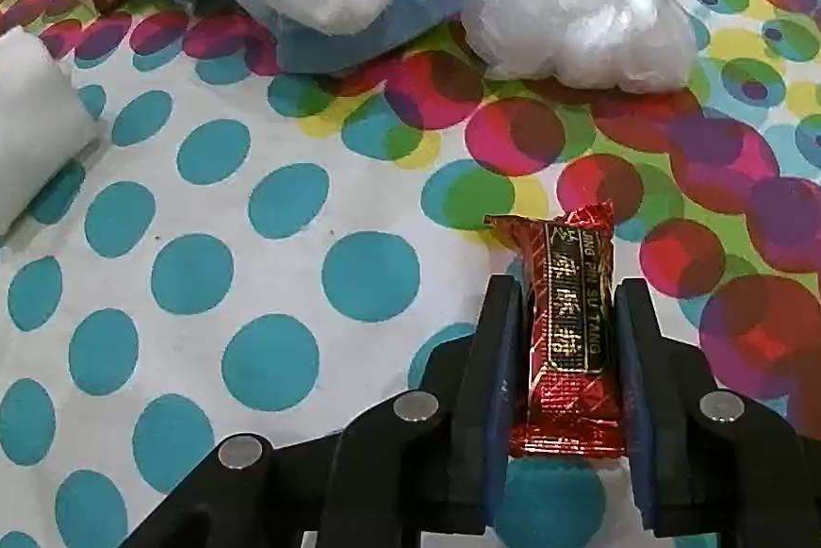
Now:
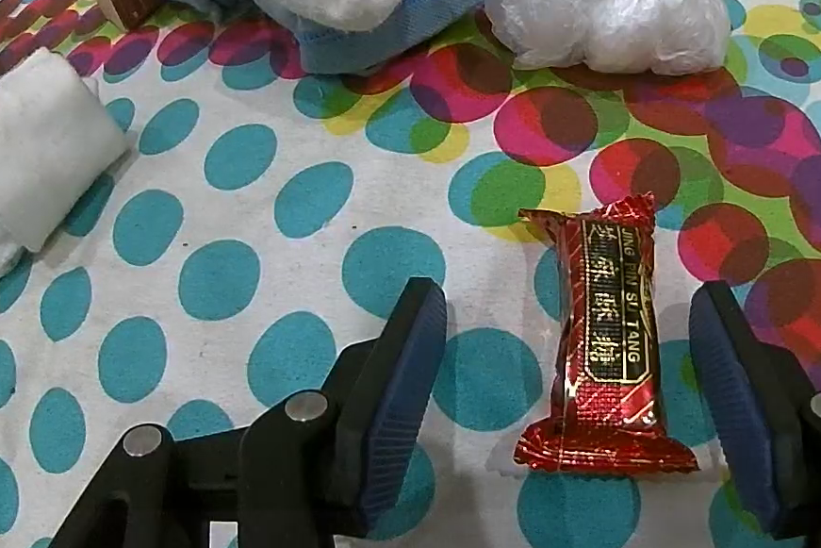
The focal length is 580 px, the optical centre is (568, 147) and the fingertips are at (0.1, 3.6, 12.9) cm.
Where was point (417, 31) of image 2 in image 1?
[393, 36]
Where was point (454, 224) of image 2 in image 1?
[426, 226]
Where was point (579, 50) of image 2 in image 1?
[550, 64]
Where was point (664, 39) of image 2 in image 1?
[633, 59]
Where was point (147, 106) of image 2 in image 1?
[119, 94]
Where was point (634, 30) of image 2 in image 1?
[606, 49]
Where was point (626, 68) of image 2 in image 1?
[595, 84]
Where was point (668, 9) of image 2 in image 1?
[640, 31]
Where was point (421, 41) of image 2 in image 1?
[397, 46]
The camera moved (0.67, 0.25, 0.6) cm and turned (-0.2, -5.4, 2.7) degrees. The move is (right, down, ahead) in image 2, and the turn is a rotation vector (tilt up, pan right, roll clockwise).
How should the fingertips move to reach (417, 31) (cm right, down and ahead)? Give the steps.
Same point in image 1: (393, 36)
Lens distortion: small
Without the rotation = (393, 36) rotated by (0.2, 5.4, -2.7) degrees = (446, 43)
Parallax in x = 446 - 417 = 29 px
Pixels from centre = 446 - 568 = -122 px
Depth = (focal length · move right - pixels from centre · move ahead) / parallax = (580 · 0.67 - (-122) · 0.6) / 29 = (388.6 - (-73.2)) / 29 = 461.8 / 29 = 15.9 cm
Right of the camera ≈ -4.3 cm
Down from the camera ≈ -3.3 cm
Offset = (right, down, depth) - fingertips = (-4.3, -3.3, 15.9) - (0.1, 3.6, 12.9) = (-4.4, -6.9, 3.0) cm
Between the fingers? no
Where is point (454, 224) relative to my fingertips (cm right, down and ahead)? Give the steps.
Same point in image 1: (426, 226)
Lens distortion: small
Without the rotation = (426, 226) rotated by (0.2, 5.4, -2.7) degrees = (487, 228)
Parallax in x = 487 - 454 = 33 px
Pixels from centre = 487 - 568 = -81 px
Depth = (focal length · move right - pixels from centre · move ahead) / parallax = (580 · 0.67 - (-81) · 0.6) / 33 = (388.6 - (-48.6)) / 33 = 437.2 / 33 = 13.2 cm
Right of the camera = (x - centre x) · depth / focal length = (454 - 568) · 13.2 / 580 = -2.6 cm
Down from the camera = (y - centre y) · depth / focal length = (224 - 147) · 13.2 / 580 = 1.8 cm
Offset = (right, down, depth) - fingertips = (-2.6, 1.8, 13.2) - (0.1, 3.6, 12.9) = (-2.7, -1.8, 0.3) cm
Between the fingers? maybe
